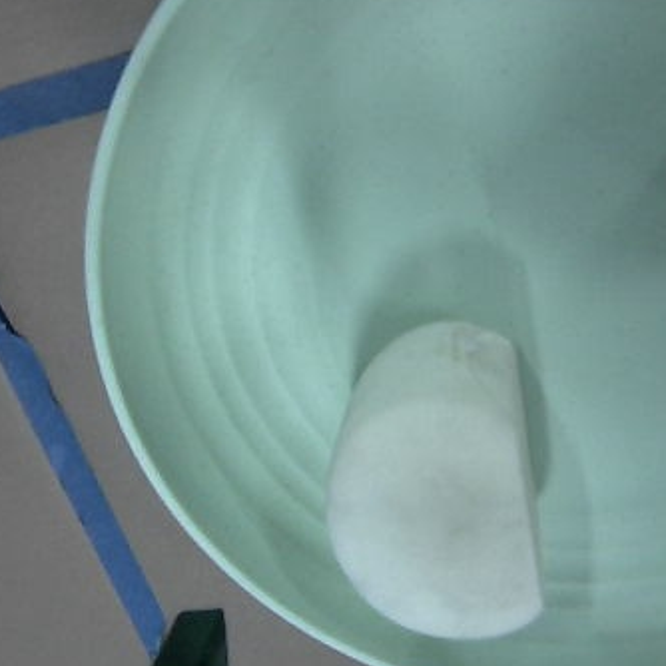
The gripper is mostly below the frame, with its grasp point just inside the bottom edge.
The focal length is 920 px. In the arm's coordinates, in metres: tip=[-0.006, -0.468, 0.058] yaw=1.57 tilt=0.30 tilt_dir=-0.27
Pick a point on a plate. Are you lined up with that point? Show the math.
Plate: at (363, 66)
Spot straight below the gripper: (479, 551)
Error right in the picture ~ -0.023 m
Error up in the picture ~ 0.088 m
Picture right, in the arm's axes = (cos(yaw), sin(yaw)) = (cos(1.57), sin(1.57)) = (0.001, 1.000)
Picture up, in the arm's axes = (-sin(yaw), cos(yaw)) = (-1.000, 0.001)
Move = error right * picture right + error up * picture up = -0.023 * (0.001, 1.000) + 0.088 * (-1.000, 0.001) = (-0.088, -0.023) m
New position = tip + move = (-0.006, -0.468) + (-0.088, -0.023) = (-0.094, -0.491) m
Distance to move = sqrt((-0.088)**2 + (-0.023)**2) = 0.091 m
Lined up (within 0.02 m)? 0.091 >= 0.02, so no
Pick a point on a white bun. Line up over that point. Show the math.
White bun: at (437, 481)
Spot straight below the gripper: (479, 551)
Error right in the picture ~ -0.008 m
Error up in the picture ~ 0.015 m
Picture right, in the arm's axes = (cos(yaw), sin(yaw)) = (cos(1.57), sin(1.57)) = (0.001, 1.000)
Picture up, in the arm's axes = (-sin(yaw), cos(yaw)) = (-1.000, 0.001)
Move = error right * picture right + error up * picture up = -0.008 * (0.001, 1.000) + 0.015 * (-1.000, 0.001) = (-0.015, -0.008) m
New position = tip + move = (-0.006, -0.468) + (-0.015, -0.008) = (-0.021, -0.476) m
Distance to move = sqrt((-0.015)**2 + (-0.008)**2) = 0.017 m
Lined up before the move (within 0.02 m)? 0.017 < 0.02, so yes
